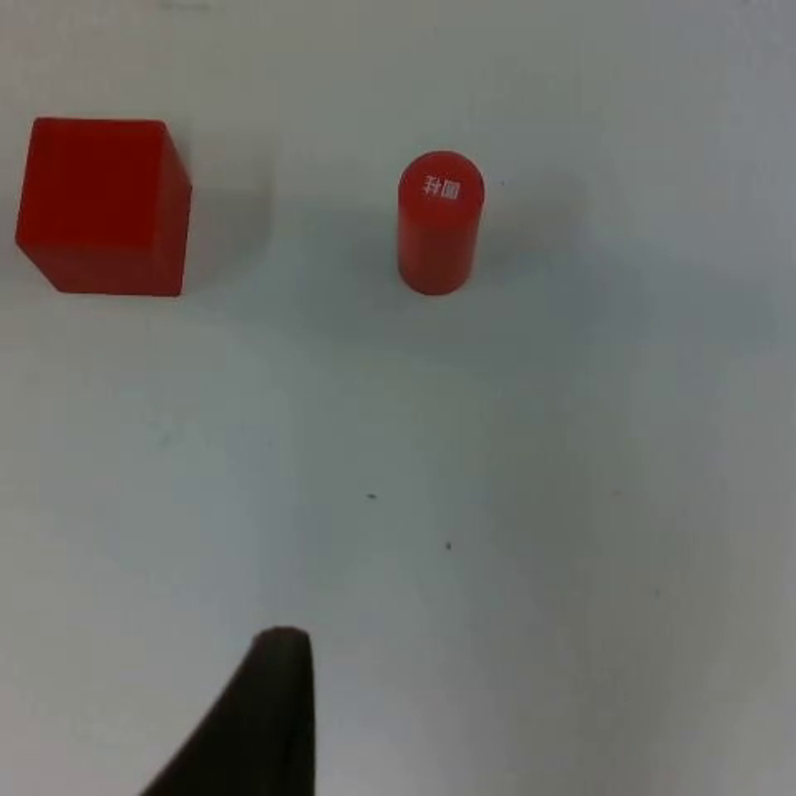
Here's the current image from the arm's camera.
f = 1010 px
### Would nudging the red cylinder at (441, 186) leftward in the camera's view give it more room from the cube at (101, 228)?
no

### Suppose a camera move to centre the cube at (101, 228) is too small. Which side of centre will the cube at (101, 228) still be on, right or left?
left

